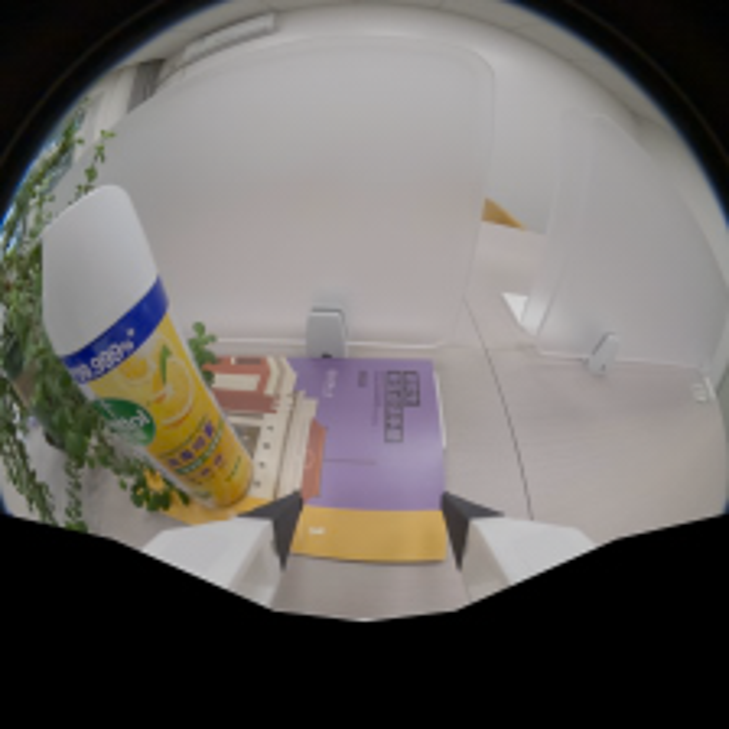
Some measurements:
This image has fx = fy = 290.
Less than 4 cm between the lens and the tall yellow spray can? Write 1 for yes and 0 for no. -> 0
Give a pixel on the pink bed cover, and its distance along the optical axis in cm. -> I can't tell, because I don't see any pink bed cover.
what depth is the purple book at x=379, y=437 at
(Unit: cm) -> 22.0 cm
